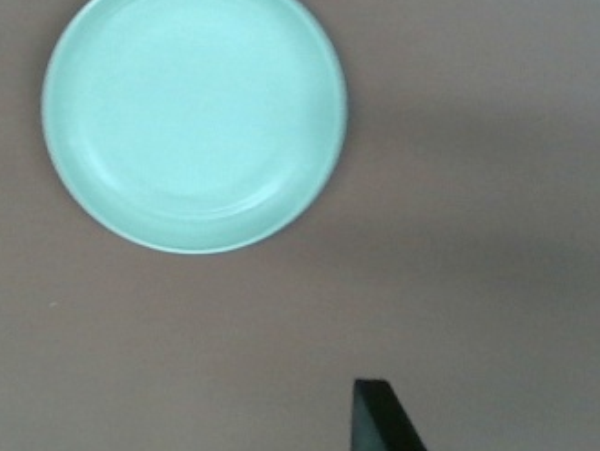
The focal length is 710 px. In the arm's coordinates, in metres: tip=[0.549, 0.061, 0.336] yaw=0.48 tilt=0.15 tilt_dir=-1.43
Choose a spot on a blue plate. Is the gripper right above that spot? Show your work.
Blue plate: pixel (196, 97)
Spot straight below the gripper: (200, 102)
Offset right in the image ≈ -0.003 m
Offset up in the image ≈ 0.004 m
Image right, in the arm's axes = (cos(yaw), sin(yaw)) = (cos(0.48), sin(0.48)) = (0.887, 0.462)
Image up, in the arm's axes = (-sin(yaw), cos(yaw)) = (-0.462, 0.887)
Move = offset right * image right + offset up * image up = -0.003 * (0.887, 0.462) + 0.004 * (-0.462, 0.887) = (-0.005, 0.002) m
Goal = tip + move = (0.549, 0.061) + (-0.005, 0.002) = (0.544, 0.063) m
Length of the move = sqrt((-0.005)^2 + 0.002^2) = 0.005 m
Lined up (within 0.02 m)? 0.005 < 0.02, so yes
